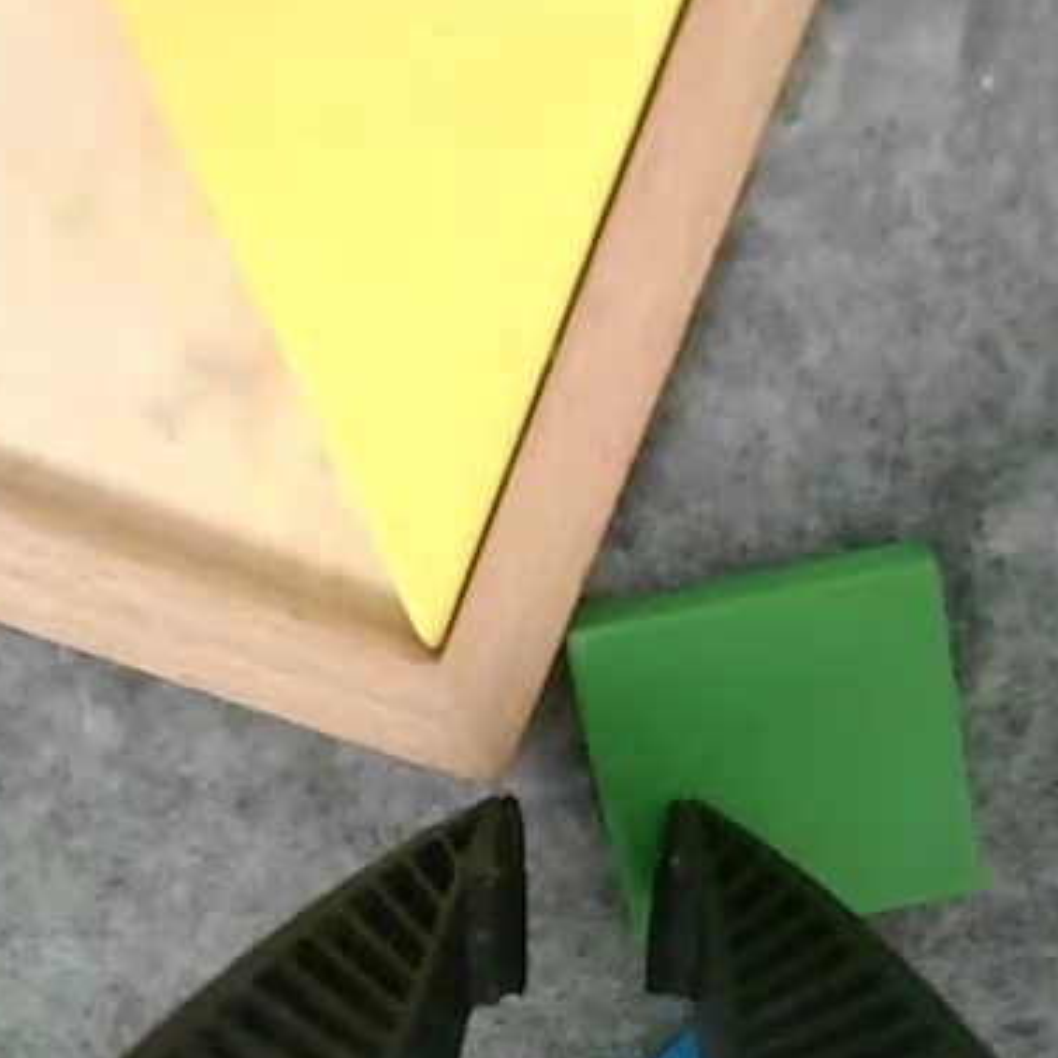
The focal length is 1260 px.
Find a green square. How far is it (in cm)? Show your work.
Pixel: (773, 731)
Edges: (591, 772), (960, 716)
Size in pixels = sqrt((960 - 591)^2 + (772 - 716)^2) = 373 px
Actual size ≈ 3.6 cm
Distance from the camera = focal length * actual size / size in pixels = 1260 * 3.6 / 373 = 12.2 cm
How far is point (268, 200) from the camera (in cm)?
10.9
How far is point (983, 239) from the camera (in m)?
0.12
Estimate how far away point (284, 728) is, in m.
0.13
